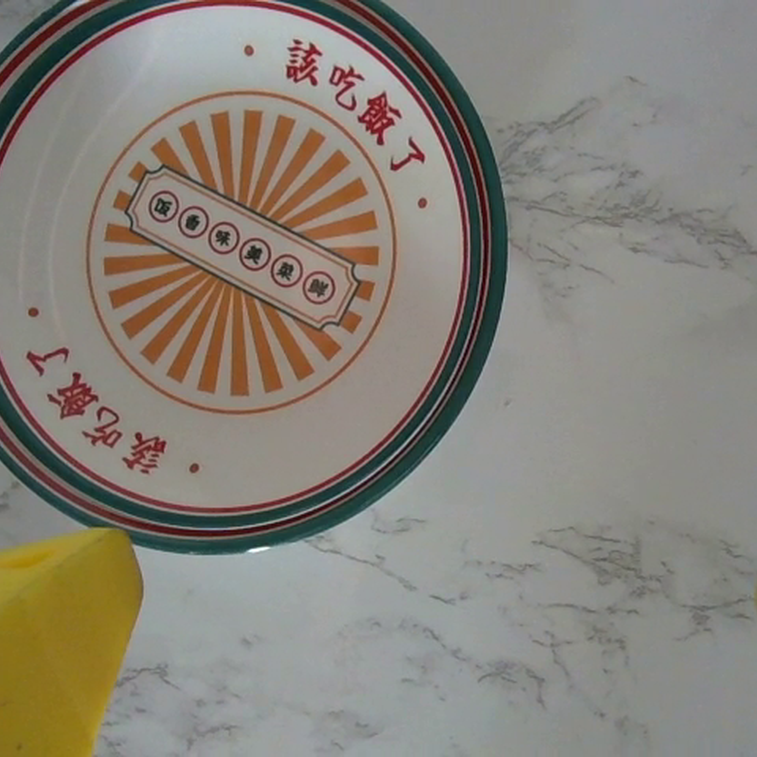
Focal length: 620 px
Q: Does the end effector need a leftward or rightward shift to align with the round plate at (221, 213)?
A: Pretty sure it's left.
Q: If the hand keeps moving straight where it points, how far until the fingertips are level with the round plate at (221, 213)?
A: Close to 14.5 cm.
